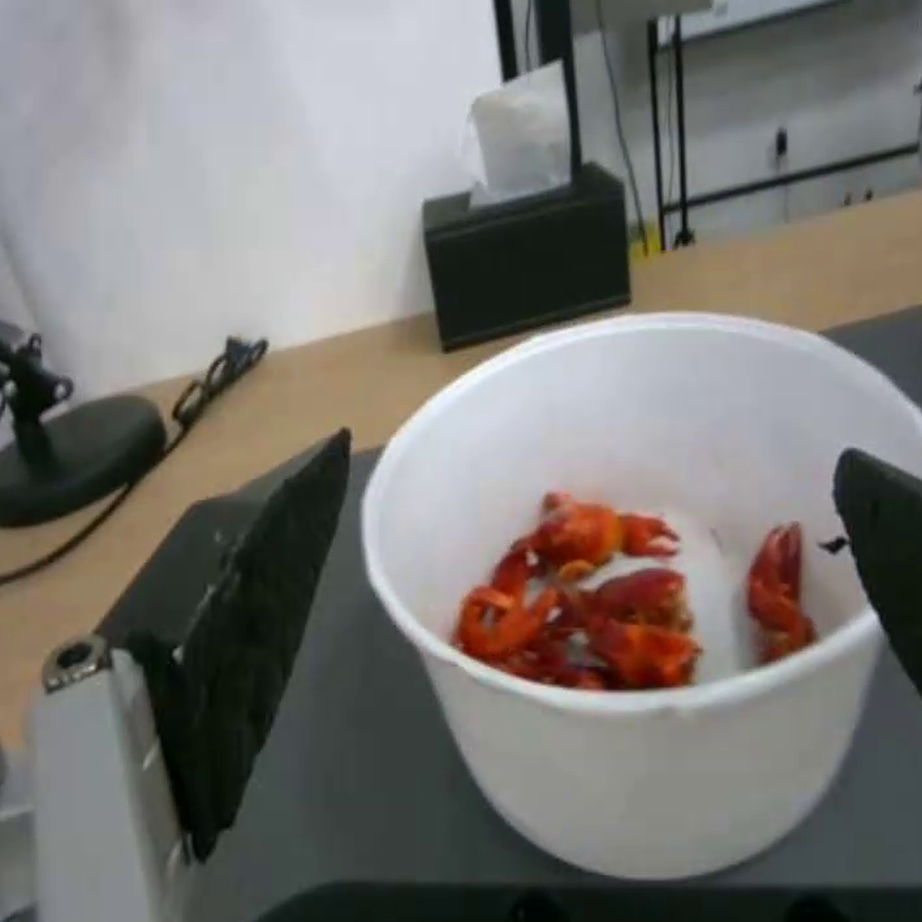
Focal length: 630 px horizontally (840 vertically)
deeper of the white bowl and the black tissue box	The black tissue box.
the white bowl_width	209 mm.
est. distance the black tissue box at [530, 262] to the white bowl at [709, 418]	331 mm.
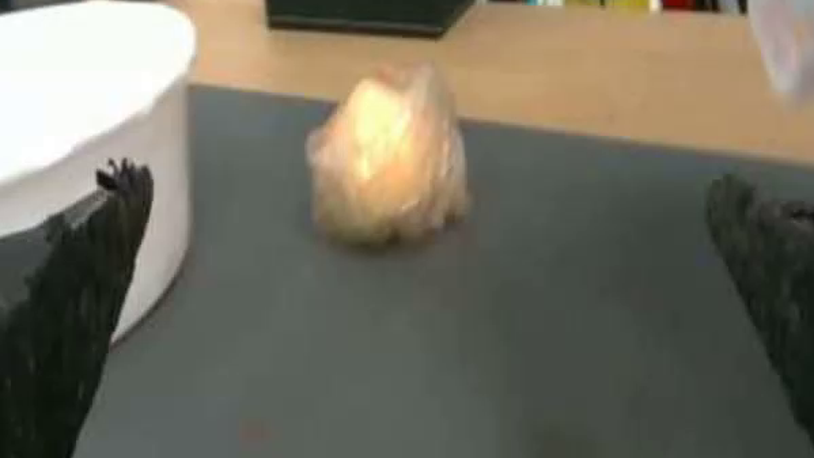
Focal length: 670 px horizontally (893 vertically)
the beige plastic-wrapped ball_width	83 mm.
